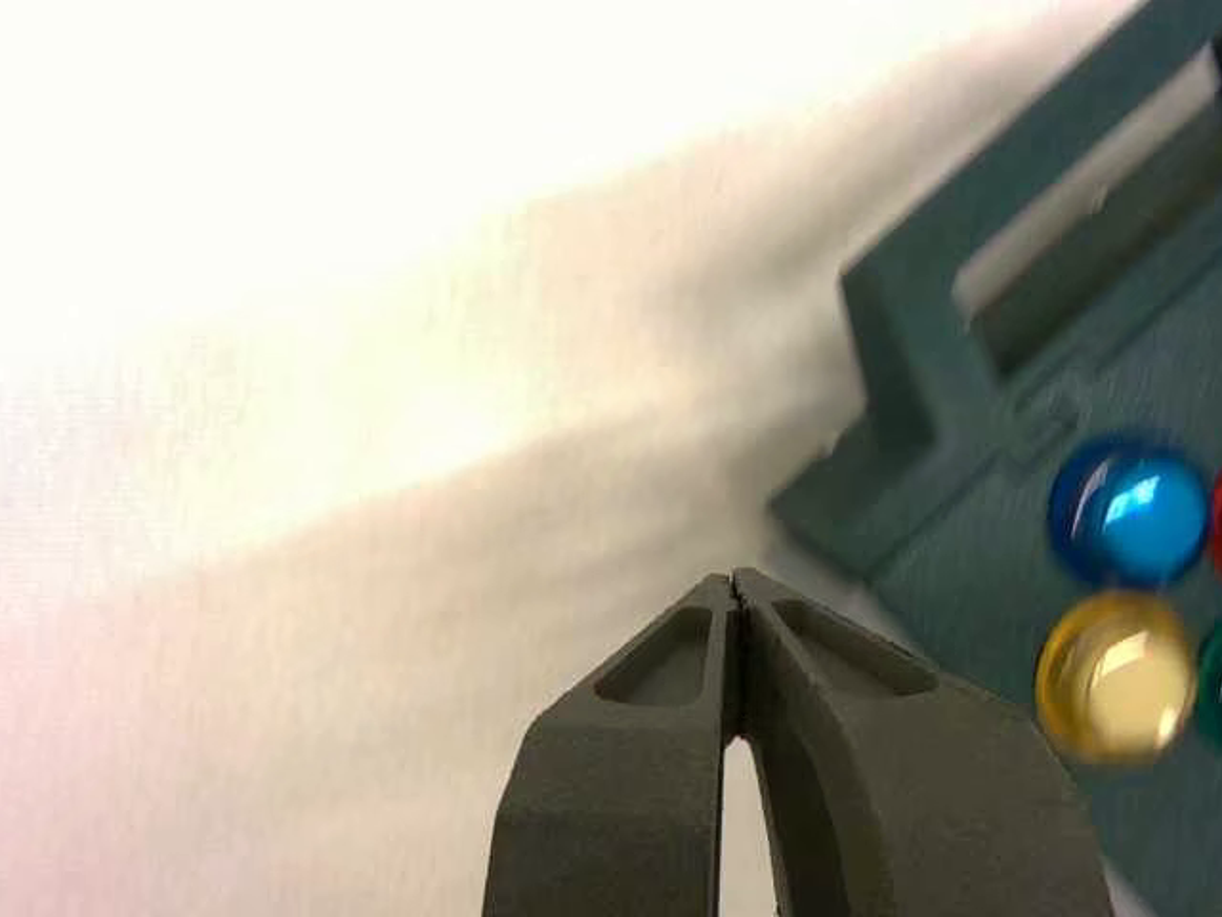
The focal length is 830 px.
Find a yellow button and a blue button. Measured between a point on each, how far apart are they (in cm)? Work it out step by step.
Yellow button: at (1116, 679), depth ~ 16.4 cm
Blue button: at (1133, 491), depth ~ 16.3 cm
Gap across the image ~ 3.8 cm
Depth gap = 16.4 - 16.3 = 0.1 cm
Straight-line distance = sqrt(gap across the image**2 + depth gap**2) = sqrt(3.8**2 + 0.1**2) = 3.8 cm
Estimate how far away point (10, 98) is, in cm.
21.5
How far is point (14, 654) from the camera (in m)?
0.23
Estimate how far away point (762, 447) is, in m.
0.24
